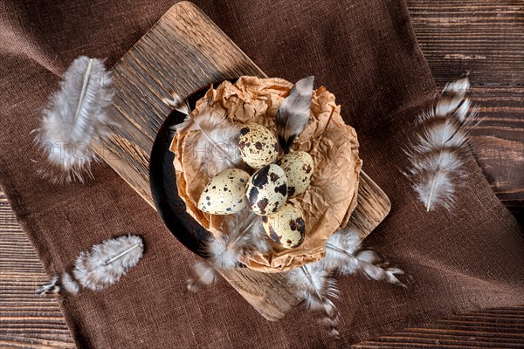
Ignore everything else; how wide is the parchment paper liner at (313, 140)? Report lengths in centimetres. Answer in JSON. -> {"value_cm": 12}
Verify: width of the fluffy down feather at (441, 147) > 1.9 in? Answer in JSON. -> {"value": false}
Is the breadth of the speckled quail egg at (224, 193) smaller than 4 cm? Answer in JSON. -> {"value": true}
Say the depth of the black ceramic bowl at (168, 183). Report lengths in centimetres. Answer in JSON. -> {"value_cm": 39}
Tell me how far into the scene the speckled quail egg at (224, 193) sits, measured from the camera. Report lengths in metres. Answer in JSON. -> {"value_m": 0.36}
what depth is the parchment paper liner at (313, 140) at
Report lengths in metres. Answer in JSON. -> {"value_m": 0.39}
